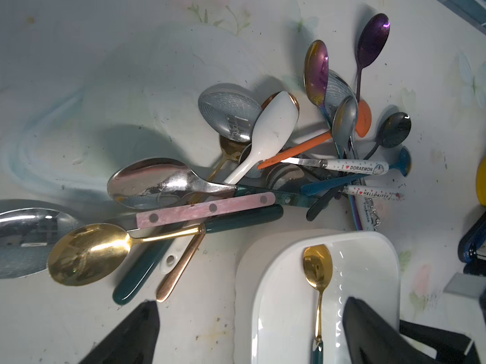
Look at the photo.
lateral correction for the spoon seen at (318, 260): right
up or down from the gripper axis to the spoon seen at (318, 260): down
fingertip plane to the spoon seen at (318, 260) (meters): 0.115
